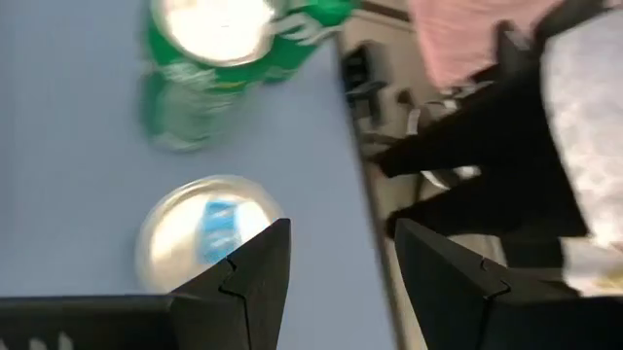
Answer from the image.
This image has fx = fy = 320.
Which way and how far, horizontally and vertically, to line the fingers up with the silver can at (207, 233)? Round it. Answer in a sentence.
For a straight-on approach to the silver can at (207, 233), shift the end effector 2 inches left and 0 inches down.
